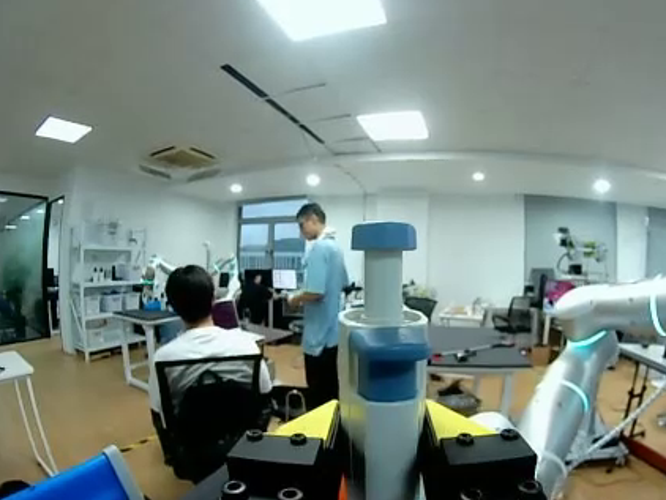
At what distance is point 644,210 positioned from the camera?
12.613ft

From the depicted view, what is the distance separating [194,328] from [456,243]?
4476 mm

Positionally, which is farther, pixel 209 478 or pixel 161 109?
pixel 161 109

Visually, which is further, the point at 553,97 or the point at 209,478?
the point at 553,97

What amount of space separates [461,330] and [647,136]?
271.9 centimetres

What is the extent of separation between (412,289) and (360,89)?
108.00 inches

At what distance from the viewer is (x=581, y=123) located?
7.579 ft

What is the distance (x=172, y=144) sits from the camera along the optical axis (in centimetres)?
347.4

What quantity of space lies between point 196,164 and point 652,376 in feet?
21.719

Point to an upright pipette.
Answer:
(382, 360)

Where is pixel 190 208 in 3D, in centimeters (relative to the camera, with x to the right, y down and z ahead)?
(-254.9, -75.8, 556.8)

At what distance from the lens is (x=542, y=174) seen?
3.675 metres

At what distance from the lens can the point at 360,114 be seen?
2910mm

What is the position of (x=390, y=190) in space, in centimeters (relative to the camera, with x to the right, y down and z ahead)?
(91.9, -98.3, 534.8)

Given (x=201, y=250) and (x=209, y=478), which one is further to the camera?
(x=201, y=250)

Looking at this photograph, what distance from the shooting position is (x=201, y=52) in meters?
1.868

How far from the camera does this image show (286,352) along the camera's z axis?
4.376 meters

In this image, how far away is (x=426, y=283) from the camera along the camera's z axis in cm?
506.7
